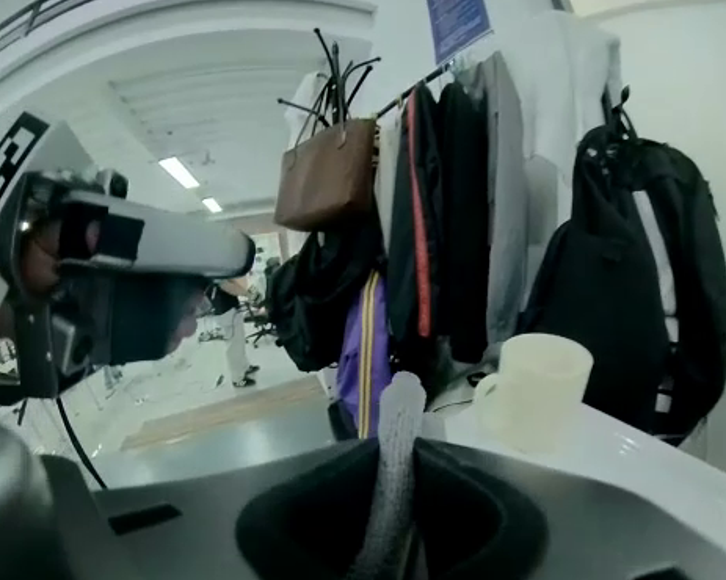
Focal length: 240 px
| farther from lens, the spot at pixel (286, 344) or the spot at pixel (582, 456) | The spot at pixel (286, 344) |
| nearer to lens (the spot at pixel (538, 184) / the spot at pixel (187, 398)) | The spot at pixel (538, 184) |
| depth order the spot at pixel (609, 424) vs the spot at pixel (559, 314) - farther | The spot at pixel (559, 314) |
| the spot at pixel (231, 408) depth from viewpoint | 185 cm |
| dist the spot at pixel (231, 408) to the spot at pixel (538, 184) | 251 cm |
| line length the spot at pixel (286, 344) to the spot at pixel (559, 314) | 80 cm |
